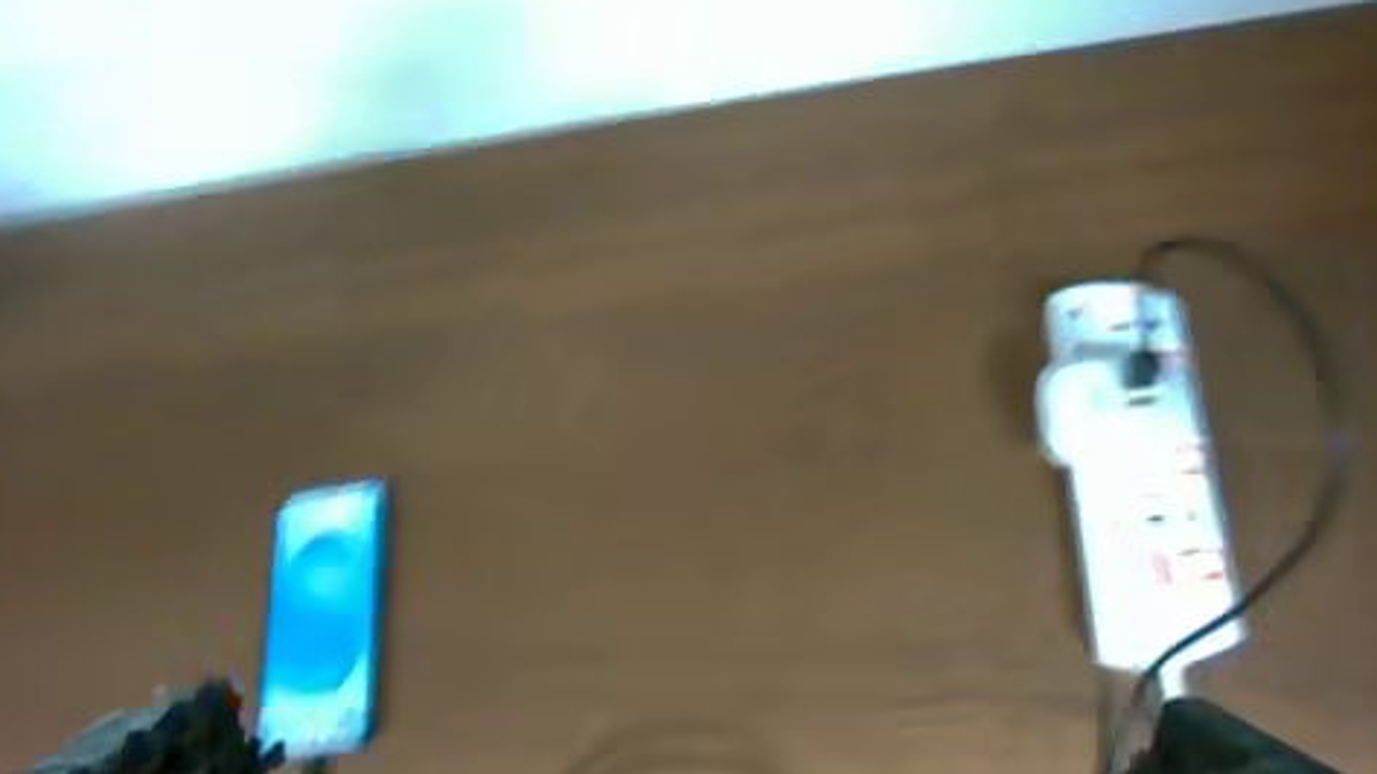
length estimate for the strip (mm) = 200
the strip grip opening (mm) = 74
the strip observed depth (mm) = 486
